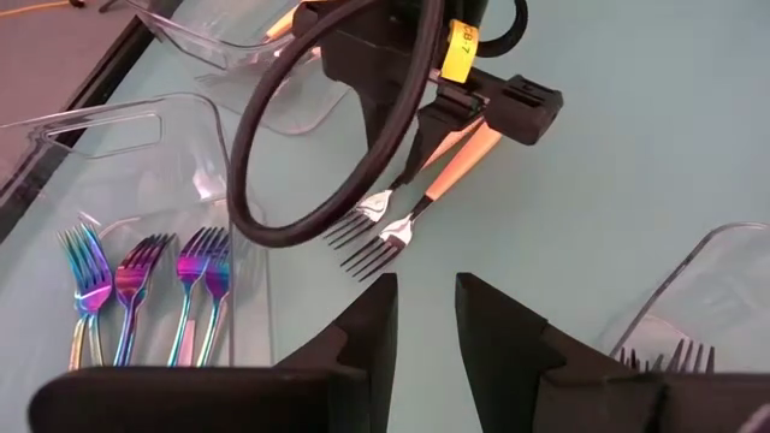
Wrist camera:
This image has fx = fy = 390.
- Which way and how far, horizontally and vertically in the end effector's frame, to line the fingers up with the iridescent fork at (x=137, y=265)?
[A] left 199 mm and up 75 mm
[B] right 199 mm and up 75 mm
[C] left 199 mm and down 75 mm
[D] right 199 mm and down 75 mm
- [C] left 199 mm and down 75 mm
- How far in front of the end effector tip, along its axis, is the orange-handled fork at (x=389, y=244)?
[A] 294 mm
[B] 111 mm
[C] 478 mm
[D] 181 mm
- [D] 181 mm
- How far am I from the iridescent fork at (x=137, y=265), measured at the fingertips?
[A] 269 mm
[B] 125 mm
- [A] 269 mm
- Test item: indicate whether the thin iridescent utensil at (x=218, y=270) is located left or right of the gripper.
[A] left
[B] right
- [A] left
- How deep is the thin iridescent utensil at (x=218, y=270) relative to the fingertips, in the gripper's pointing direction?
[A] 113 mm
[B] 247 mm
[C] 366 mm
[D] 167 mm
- [D] 167 mm
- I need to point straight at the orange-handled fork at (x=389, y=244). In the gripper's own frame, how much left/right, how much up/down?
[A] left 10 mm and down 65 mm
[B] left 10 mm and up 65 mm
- [A] left 10 mm and down 65 mm
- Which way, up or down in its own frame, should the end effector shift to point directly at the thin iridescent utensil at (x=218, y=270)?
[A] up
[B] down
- [B] down
